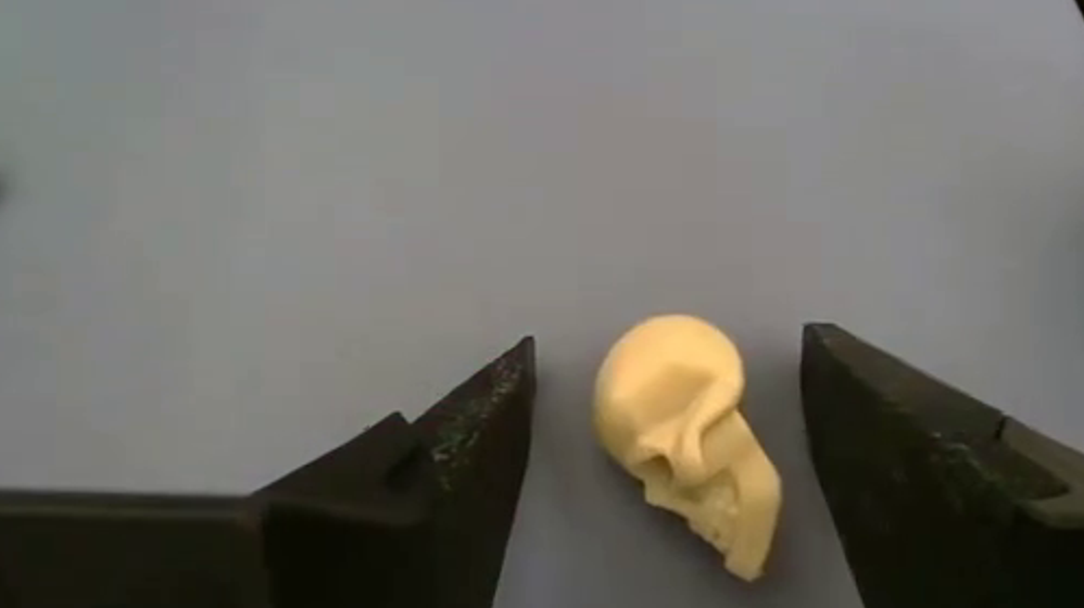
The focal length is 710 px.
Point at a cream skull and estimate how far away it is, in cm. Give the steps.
Location: (676, 435)
Edges: (645, 323), (718, 548)
Apparent size = sqrt((718 - 645)^2 + (548 - 323)^2) = 237 px
Actual size ≈ 3.1 cm
Distance = focal length * actual size / apparent size = 710 * 3.1 / 237 = 9.3 cm
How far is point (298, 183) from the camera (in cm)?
13.3
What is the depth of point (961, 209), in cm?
13.8
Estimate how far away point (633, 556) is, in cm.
10.3
